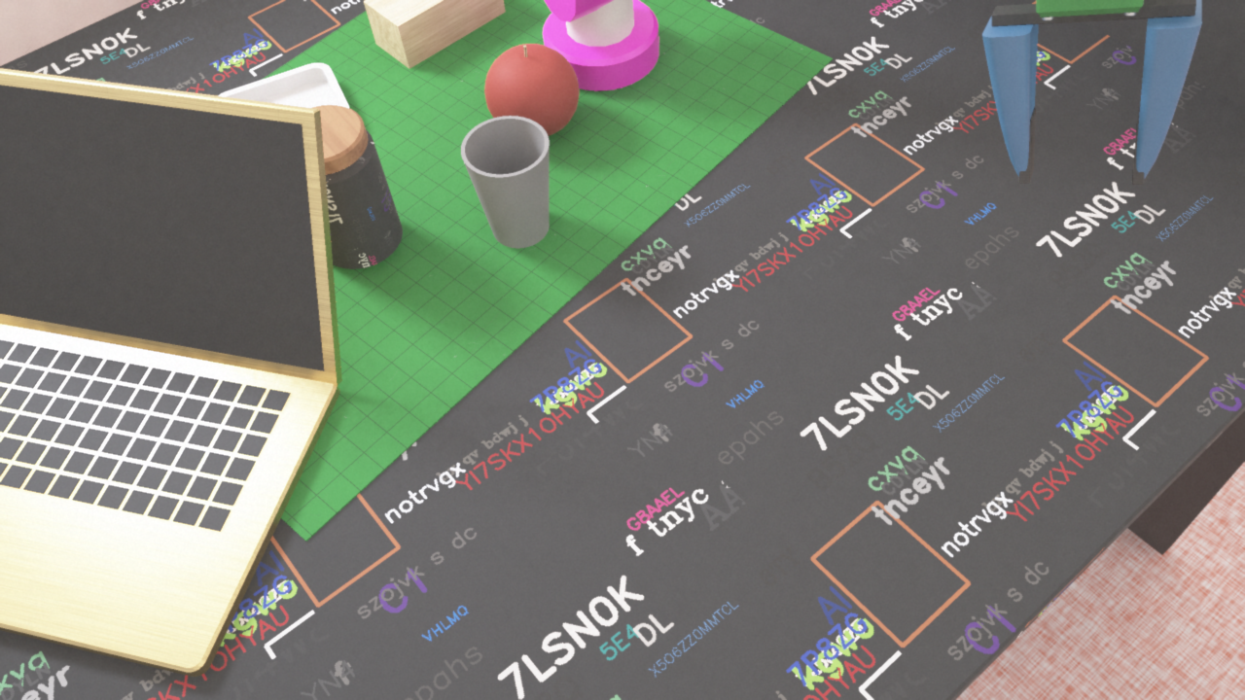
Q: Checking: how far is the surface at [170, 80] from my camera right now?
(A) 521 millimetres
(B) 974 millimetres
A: (B)
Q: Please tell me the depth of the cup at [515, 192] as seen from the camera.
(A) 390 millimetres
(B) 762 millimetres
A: (B)
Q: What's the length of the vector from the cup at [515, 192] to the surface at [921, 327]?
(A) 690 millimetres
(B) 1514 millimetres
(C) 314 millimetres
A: (C)
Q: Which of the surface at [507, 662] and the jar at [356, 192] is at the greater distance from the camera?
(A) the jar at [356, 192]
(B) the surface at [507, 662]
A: (A)
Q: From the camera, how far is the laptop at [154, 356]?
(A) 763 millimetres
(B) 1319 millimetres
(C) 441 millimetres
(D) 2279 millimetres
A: (A)
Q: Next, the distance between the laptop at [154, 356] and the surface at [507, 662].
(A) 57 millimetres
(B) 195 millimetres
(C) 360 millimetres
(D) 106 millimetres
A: (C)
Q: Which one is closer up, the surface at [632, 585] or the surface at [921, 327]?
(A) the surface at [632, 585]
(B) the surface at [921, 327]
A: (A)
